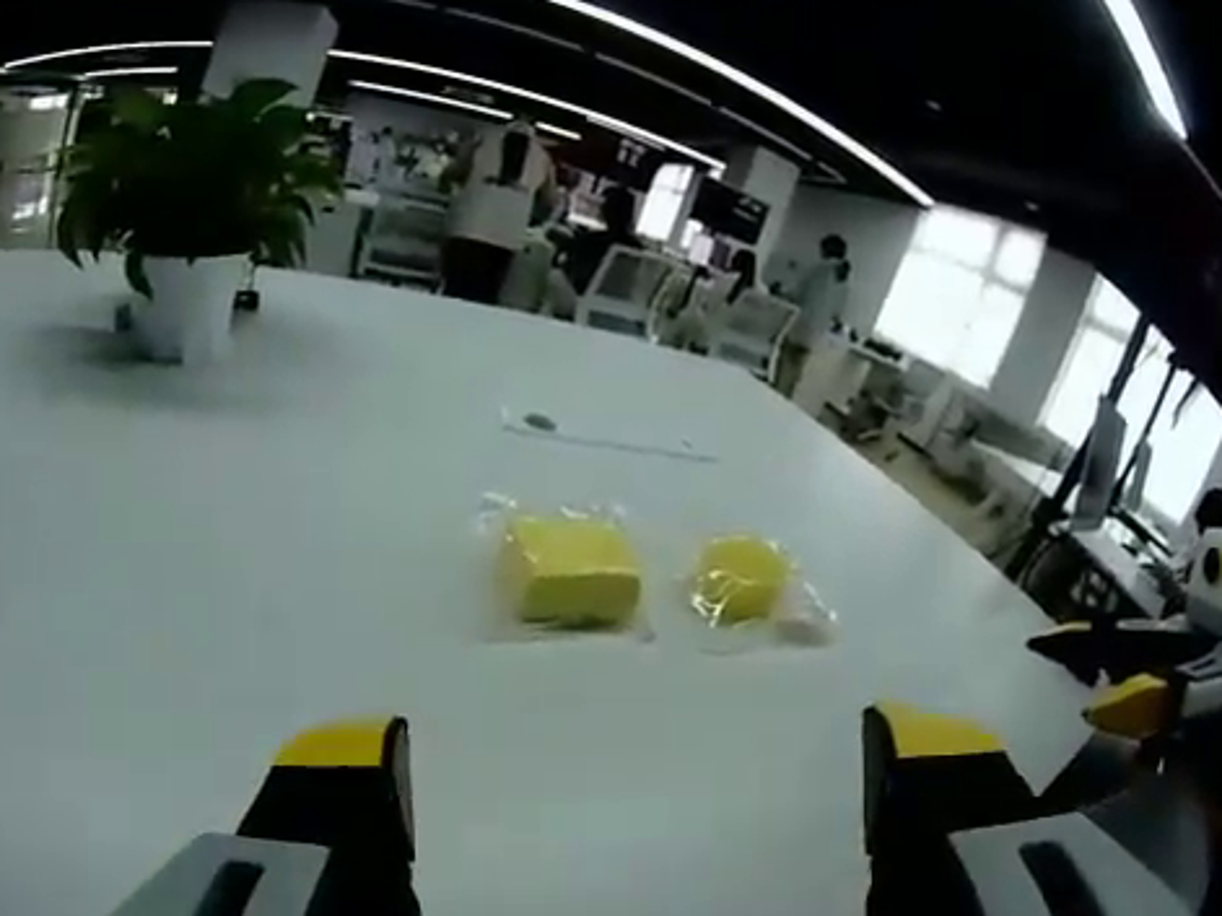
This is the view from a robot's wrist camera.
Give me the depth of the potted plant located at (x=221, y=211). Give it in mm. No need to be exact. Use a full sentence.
The potted plant located at (x=221, y=211) sits 399 millimetres from the camera.

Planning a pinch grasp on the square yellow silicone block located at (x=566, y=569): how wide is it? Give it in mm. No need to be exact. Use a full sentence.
Width-wise, the square yellow silicone block located at (x=566, y=569) comes in at 98 millimetres.

